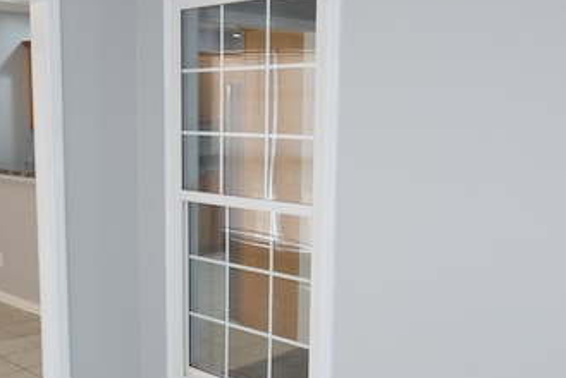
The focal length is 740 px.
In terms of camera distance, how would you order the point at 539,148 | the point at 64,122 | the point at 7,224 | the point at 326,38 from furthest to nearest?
the point at 7,224 → the point at 64,122 → the point at 326,38 → the point at 539,148

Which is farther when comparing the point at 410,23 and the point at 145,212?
the point at 145,212

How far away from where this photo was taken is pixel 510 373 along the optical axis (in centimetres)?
252

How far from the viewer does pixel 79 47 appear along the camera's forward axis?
11.4ft

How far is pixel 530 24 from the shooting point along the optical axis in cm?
241

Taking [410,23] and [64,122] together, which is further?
[64,122]

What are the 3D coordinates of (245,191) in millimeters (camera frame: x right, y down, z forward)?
(-178, 13, 3400)

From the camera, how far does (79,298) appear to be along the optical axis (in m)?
3.58

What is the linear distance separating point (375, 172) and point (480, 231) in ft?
1.50

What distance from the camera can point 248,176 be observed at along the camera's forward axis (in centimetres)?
338

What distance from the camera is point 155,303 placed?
12.3 feet

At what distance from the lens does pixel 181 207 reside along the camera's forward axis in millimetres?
3623

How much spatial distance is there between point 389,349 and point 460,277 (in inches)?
16.6

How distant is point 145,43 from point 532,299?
7.27ft

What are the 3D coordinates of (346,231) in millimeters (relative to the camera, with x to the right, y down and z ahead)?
(245, 167, 2914)

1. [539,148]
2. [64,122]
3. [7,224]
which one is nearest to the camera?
[539,148]

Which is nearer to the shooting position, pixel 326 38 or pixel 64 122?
pixel 326 38

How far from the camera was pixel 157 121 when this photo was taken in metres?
3.66

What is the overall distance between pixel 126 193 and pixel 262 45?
3.52ft

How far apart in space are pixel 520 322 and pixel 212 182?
161 cm

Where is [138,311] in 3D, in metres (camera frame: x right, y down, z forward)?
(-0.77, 0.65, 3.83)

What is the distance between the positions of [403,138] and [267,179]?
0.76 metres

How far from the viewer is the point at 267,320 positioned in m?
3.35
